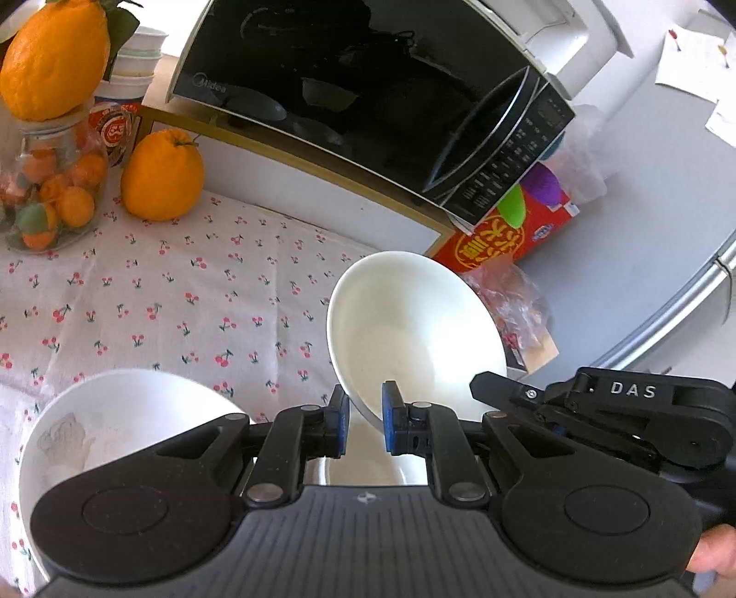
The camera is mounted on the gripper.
which one is more distant the spot at [591, 185] or the tablecloth located at [161, 285]
The spot at [591, 185]
nearer the camera? the spot at [482, 257] or the microwave located at [368, 101]
The microwave located at [368, 101]
please estimate depth for the tilted bowl located at [414, 331]
Give it in cm.
About 21.1 centimeters
Range to the spot at [168, 221]? Give it in cm.
About 32.3 centimeters
how far away is the raised shelf located at [294, 161] from the camera in this shot
Give it in cm.
About 41.0 centimeters
Which sits further from the lens, the spot at [441, 259] or the spot at [183, 205]?
The spot at [441, 259]
i need the depth for the spot at [271, 330]
Give it in cm.
About 32.2 centimeters
Any idea how far the tilted bowl located at [414, 331] is from the tablecloth located at [161, 285]? Give it in cm.
About 23.0 centimeters
